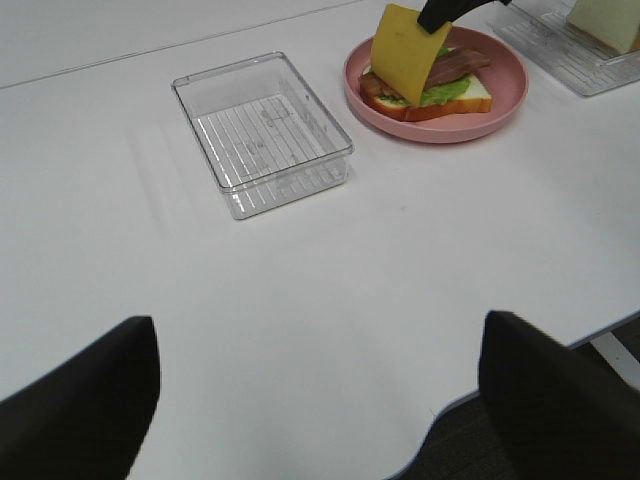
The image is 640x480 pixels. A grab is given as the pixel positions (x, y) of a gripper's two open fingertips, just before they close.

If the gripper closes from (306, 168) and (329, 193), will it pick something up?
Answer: Yes

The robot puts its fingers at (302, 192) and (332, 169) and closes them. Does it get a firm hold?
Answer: No

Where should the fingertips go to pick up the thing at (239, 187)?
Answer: [[286, 115], [348, 126]]

